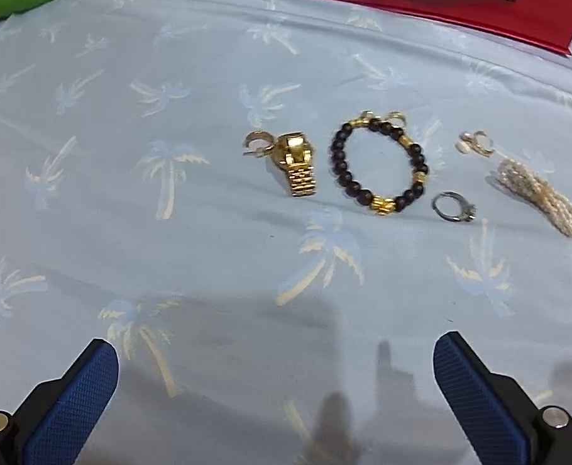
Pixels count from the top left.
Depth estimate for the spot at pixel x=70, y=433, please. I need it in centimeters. around 7 cm
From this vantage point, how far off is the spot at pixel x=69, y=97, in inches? around 10 in
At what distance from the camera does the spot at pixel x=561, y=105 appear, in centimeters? around 26 cm
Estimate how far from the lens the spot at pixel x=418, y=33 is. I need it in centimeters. around 30 cm
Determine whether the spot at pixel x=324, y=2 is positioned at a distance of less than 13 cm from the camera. no
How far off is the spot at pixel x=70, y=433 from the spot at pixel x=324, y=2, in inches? around 15 in
